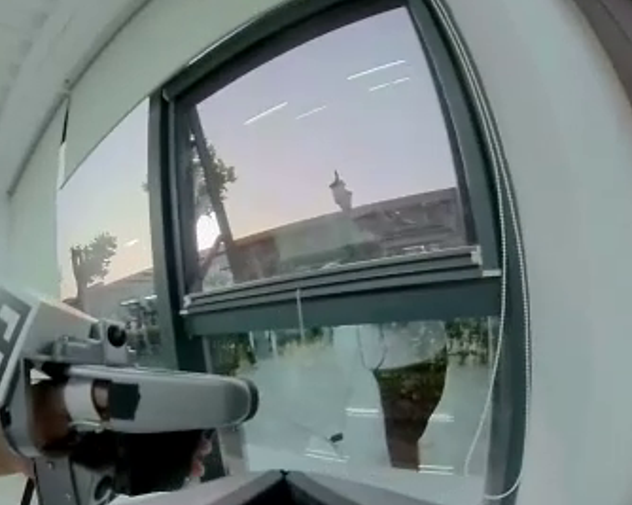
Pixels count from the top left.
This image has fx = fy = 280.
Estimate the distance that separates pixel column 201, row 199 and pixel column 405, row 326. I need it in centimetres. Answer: It comes to 69.1 centimetres.
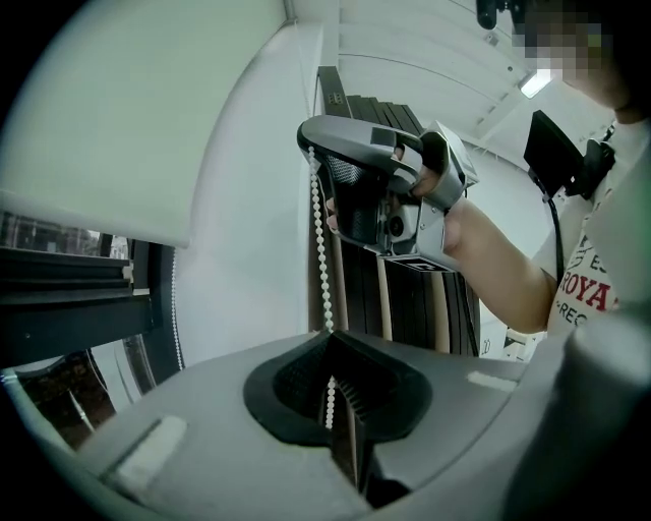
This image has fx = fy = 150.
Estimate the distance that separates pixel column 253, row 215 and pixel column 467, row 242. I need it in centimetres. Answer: It comes to 31.8 centimetres.
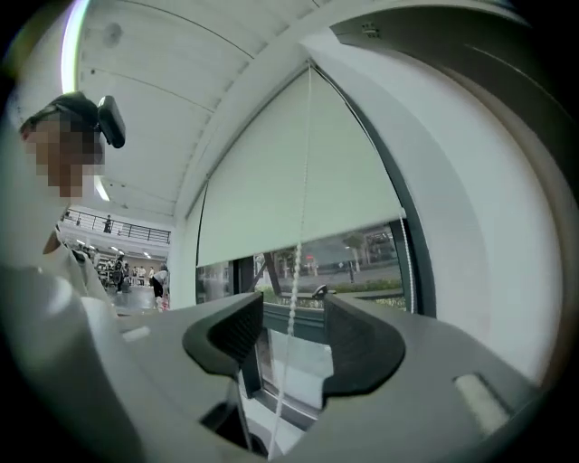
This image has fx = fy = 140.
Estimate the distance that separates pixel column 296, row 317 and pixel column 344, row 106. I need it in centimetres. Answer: It comes to 84.4 centimetres.
